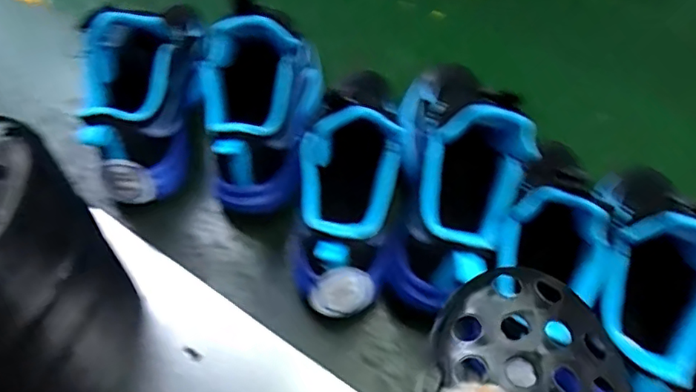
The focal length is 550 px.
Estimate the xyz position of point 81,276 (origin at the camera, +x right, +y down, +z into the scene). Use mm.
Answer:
(-174, 53, 363)

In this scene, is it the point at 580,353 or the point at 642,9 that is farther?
the point at 642,9

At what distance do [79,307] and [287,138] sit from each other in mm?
227

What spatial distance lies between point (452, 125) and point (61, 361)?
317mm

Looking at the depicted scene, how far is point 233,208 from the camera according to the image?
51.5 cm

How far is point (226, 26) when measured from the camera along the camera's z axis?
460mm

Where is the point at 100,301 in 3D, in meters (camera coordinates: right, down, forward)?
(-0.174, 0.074, 0.389)

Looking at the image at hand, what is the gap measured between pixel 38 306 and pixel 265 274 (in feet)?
0.670

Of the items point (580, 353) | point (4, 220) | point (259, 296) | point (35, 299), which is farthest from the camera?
point (259, 296)

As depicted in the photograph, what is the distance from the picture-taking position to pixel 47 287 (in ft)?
1.111

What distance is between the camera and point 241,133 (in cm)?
45.3

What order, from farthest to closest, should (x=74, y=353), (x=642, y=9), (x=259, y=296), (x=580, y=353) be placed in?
(x=642, y=9) > (x=259, y=296) > (x=74, y=353) > (x=580, y=353)

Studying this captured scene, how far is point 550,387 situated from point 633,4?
750 mm

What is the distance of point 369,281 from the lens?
1.442 ft

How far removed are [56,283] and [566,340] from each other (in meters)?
0.299

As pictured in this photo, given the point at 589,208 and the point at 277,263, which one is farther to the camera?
the point at 277,263

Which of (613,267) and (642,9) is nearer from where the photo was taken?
(613,267)

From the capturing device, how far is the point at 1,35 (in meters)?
0.725

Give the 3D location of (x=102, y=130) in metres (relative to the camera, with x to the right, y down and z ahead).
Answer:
(-0.198, -0.053, 0.446)

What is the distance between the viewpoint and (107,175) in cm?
49.0

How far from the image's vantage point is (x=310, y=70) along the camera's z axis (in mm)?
588

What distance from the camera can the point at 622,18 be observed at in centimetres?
75.6

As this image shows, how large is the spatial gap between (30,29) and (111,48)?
0.999ft
